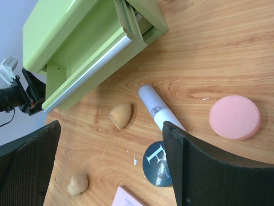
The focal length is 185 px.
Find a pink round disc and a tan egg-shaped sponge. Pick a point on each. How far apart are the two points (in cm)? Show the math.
Pink round disc: pixel (235, 117), depth ≈ 22.0 cm
Tan egg-shaped sponge: pixel (120, 115), depth ≈ 35.0 cm
Difference across the image ≈ 13.7 cm
Depth difference = 35.0 - 22.0 = 13.0 cm
Total distance = √(difference across the image² + depth difference²) = √(13.7² + 13.0²) = 18.9 cm
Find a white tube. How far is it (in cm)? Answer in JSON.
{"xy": [157, 107], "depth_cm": 29.3}
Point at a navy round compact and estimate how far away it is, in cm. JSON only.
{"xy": [157, 165], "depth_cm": 26.4}
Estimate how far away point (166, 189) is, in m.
0.271
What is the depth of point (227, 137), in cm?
22.0
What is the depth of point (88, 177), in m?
0.411
